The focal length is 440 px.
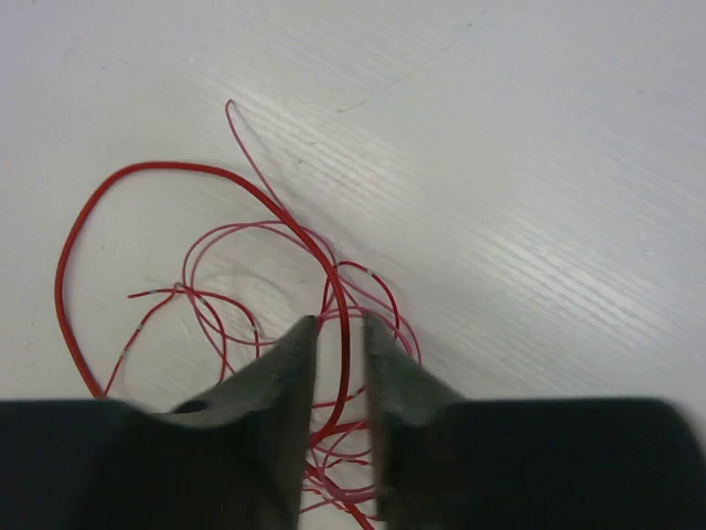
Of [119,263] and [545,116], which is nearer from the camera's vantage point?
[545,116]

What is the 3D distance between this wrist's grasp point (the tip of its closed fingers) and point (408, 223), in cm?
5.3

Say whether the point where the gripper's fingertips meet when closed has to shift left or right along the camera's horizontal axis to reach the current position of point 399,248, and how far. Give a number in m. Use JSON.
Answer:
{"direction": "right", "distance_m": 0.023}

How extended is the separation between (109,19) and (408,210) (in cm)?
15.4

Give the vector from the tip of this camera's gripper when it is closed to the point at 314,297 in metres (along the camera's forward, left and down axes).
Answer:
(0.034, 0.012, -0.007)

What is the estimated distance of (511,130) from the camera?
169 millimetres

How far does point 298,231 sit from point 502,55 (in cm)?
10.5

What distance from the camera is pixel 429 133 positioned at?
6.80 inches

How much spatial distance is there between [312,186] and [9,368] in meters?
0.169

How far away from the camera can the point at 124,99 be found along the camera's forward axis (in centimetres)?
18.9

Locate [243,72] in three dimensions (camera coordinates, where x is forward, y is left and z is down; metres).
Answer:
(0.181, 0.047, -0.082)

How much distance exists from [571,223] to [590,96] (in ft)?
0.159

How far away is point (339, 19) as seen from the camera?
0.175 metres

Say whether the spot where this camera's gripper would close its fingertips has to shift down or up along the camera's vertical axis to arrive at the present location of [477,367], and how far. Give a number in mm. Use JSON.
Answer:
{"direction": "down", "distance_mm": 21}

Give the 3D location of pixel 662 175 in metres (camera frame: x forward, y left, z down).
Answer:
(0.162, -0.116, -0.035)

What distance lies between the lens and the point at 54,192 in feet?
0.642

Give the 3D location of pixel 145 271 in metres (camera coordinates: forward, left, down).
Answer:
(0.192, 0.093, 0.001)

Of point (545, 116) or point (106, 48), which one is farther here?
point (106, 48)

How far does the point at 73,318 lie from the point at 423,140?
6.88 inches

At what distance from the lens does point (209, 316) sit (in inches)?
7.45

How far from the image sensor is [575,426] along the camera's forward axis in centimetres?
3.3

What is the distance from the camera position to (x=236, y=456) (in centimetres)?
4.8

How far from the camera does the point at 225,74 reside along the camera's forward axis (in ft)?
0.597

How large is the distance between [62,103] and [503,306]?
211mm

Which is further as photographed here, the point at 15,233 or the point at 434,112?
the point at 15,233
